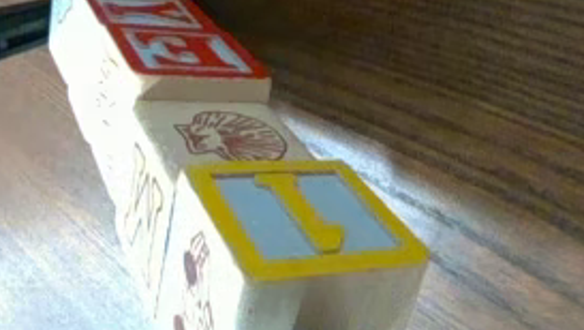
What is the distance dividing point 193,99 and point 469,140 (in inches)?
2.23

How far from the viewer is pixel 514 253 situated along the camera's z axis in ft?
0.436

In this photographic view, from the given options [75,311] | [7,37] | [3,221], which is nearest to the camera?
[7,37]

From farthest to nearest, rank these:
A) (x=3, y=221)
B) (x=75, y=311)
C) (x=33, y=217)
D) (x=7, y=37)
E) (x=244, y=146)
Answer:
1. (x=3, y=221)
2. (x=33, y=217)
3. (x=75, y=311)
4. (x=7, y=37)
5. (x=244, y=146)

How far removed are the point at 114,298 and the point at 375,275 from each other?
0.644 feet

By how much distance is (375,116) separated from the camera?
0.507ft

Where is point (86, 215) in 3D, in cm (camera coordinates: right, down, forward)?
(-8.2, 2.0, 28.1)

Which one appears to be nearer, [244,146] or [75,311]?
[244,146]

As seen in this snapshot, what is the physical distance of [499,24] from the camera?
12.7cm

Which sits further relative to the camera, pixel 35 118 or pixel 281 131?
pixel 35 118

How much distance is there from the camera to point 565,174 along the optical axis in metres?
0.122

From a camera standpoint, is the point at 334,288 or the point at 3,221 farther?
the point at 3,221

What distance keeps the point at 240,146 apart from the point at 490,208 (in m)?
0.050

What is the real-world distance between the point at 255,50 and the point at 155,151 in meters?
0.067

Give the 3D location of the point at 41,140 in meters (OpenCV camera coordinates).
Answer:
(-0.109, -0.011, 0.307)

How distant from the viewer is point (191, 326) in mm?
106

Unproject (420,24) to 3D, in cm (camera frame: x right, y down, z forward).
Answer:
(2.6, -2.9, 14.1)

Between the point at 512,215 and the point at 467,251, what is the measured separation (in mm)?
14

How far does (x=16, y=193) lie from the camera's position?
0.341 metres

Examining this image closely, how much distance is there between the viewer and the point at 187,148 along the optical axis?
12.5cm

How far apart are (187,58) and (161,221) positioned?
4.5cm

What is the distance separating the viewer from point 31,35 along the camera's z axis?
21.2 centimetres

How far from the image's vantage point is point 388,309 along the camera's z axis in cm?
10.2
